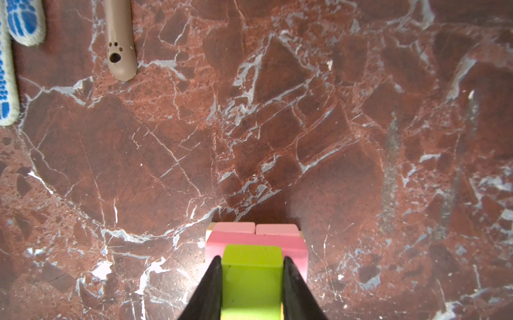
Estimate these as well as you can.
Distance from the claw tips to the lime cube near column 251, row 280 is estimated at 1.2 centimetres.
